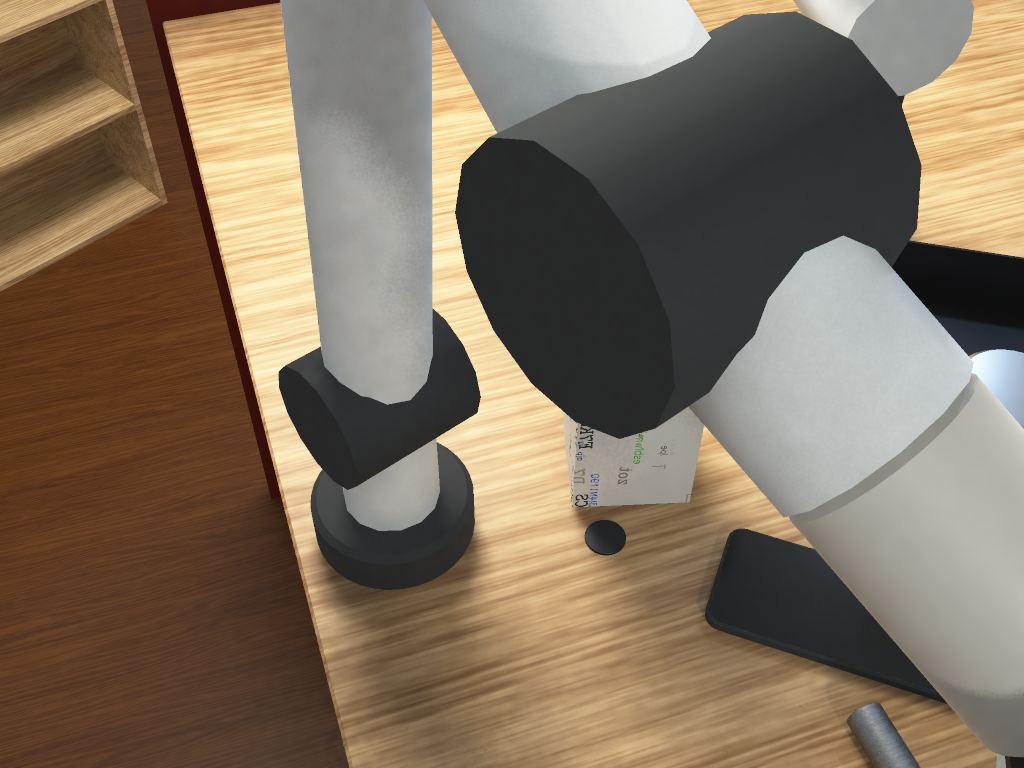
I need to know which is nearer the camera, pixel (813, 450) or the coin at (605, 537).
pixel (813, 450)

I need to know which is nearer the camera, pixel (111, 620) or pixel (110, 72).
pixel (111, 620)

I need to know which is nearer the camera, pixel (297, 449) or pixel (509, 232).
pixel (509, 232)

I need to know which is nearer the camera, pixel (687, 575) or pixel (871, 323).
pixel (871, 323)

What's the straight distance from pixel (509, 232) over to the coin at (605, 537) in centimetres?
approximately 47.8 centimetres

Tell me the distance between pixel (110, 72) and pixel (813, 450). In centimetres, please.
approximately 199.7 centimetres

